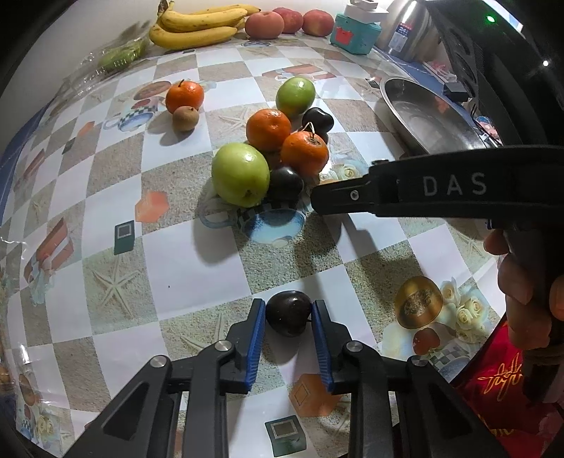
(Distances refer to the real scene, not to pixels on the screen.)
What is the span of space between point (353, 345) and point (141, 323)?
13.0cm

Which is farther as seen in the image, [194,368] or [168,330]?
[168,330]

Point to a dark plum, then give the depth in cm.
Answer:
(288, 313), 11.6 cm

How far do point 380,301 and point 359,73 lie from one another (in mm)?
338

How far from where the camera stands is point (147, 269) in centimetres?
12.7

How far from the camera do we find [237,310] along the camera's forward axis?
130mm

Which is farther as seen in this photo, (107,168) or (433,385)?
(107,168)

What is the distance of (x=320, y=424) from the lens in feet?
0.343

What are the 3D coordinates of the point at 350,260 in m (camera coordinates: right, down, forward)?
(0.046, 0.009, 0.151)

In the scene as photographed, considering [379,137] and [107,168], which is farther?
[379,137]

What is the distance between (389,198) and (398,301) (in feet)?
0.352

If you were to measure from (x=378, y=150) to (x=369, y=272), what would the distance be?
0.436 ft

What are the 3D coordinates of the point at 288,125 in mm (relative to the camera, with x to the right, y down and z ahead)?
(2, -98, 153)

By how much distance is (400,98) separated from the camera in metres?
0.238

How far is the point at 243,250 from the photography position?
14.2 centimetres

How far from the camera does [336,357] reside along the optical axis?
0.241 ft

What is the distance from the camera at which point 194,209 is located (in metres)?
0.146

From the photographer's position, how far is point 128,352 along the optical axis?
0.352 ft
